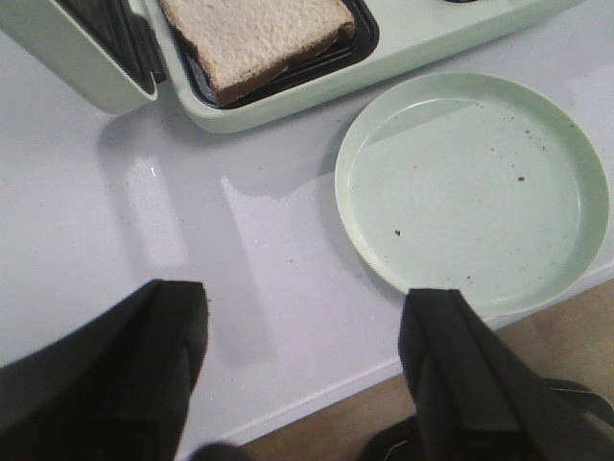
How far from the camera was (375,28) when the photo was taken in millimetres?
333

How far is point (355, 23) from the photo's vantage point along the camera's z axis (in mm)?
335

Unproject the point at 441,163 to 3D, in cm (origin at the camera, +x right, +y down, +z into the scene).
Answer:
(10.0, -3.4, 35.1)

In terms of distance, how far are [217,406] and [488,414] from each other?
0.869 feet

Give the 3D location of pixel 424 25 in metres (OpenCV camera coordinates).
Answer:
(0.082, -0.129, 0.333)

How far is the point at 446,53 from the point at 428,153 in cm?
7.6

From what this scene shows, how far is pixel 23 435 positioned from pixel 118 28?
10.21 inches

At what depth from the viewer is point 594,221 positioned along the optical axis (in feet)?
1.05

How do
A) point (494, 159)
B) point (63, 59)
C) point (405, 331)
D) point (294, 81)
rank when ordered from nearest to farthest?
point (405, 331) → point (63, 59) → point (294, 81) → point (494, 159)

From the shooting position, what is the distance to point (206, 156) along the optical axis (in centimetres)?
37.0

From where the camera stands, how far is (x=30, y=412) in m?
0.06

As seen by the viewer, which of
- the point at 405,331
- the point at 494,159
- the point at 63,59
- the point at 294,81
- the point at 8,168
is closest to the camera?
the point at 405,331

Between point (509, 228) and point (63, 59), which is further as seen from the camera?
point (509, 228)

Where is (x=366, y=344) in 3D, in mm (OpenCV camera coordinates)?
(39, 90, 313)

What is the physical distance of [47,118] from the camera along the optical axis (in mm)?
390

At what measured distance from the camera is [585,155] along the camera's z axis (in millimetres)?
334

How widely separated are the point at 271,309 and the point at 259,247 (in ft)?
0.15

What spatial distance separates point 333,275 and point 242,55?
0.16 metres

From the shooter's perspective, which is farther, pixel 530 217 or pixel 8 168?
pixel 8 168

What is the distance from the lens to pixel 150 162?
0.37 meters

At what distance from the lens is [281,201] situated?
35.2 cm

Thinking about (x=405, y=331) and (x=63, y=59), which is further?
(x=63, y=59)

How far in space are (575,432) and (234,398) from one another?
26.9 centimetres
